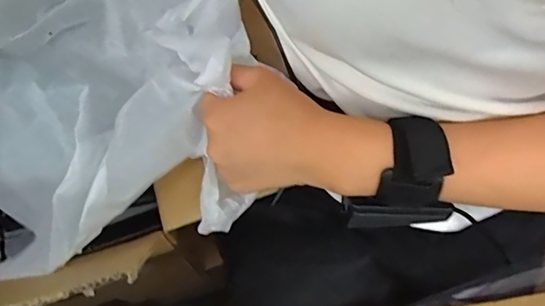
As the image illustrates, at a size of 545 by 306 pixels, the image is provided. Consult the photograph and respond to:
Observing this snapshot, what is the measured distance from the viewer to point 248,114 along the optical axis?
11.02 inches

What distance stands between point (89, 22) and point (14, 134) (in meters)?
0.09

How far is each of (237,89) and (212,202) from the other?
0.08 metres

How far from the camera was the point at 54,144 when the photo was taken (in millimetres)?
305

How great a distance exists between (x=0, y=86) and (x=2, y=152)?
47 millimetres

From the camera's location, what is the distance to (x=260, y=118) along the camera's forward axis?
0.913 ft

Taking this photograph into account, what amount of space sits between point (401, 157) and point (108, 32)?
0.699 feet

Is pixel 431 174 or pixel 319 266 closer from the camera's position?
pixel 431 174

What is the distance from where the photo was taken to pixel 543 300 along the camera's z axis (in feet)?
1.00

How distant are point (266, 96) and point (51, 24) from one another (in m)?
0.15

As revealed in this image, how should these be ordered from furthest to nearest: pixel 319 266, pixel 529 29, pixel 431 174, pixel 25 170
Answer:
pixel 319 266, pixel 25 170, pixel 431 174, pixel 529 29

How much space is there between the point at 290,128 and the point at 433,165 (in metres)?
0.08

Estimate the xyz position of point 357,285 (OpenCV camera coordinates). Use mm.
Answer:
(73, 115, 405)

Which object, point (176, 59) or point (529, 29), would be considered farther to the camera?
point (176, 59)

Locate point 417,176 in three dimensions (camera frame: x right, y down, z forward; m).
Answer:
(0.080, 0.013, 0.264)

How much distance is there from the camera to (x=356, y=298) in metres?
0.40

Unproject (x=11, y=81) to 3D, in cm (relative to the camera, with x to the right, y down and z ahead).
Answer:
(-16.9, -4.6, 28.4)

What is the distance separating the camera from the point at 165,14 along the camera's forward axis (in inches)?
12.02

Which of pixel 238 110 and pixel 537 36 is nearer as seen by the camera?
pixel 537 36

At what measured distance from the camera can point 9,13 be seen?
10.45 inches

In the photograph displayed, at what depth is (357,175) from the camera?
277 mm

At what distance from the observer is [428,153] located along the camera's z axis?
0.27 metres

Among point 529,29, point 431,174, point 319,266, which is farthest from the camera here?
point 319,266
